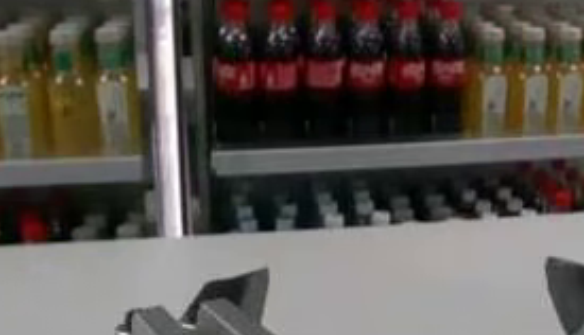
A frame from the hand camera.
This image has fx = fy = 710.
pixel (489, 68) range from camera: 115 cm.
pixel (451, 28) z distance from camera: 113 cm.
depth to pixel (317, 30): 113 cm.
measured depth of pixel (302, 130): 118 cm.
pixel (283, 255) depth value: 59 cm.
